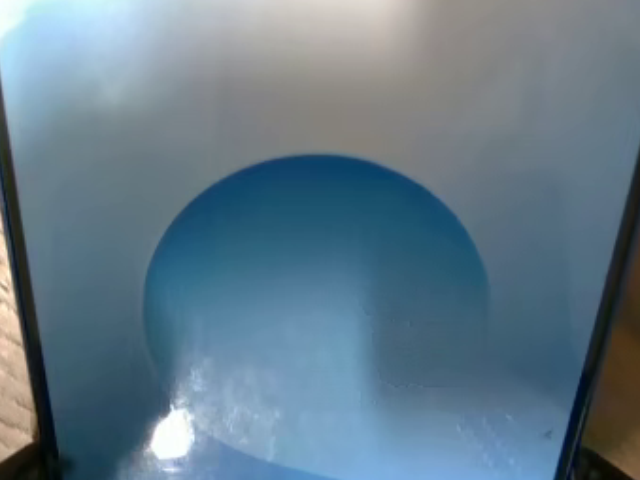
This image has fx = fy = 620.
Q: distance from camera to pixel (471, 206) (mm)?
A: Looks like 73 millimeters.
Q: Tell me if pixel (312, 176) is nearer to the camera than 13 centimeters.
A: yes
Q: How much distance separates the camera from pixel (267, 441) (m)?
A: The camera is 0.08 meters from pixel (267, 441).
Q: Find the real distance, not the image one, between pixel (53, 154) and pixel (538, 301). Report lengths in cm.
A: 6 centimeters
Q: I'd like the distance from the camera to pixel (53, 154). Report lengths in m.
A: Somewhere near 0.07 meters.
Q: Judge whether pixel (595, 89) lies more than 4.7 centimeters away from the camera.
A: yes
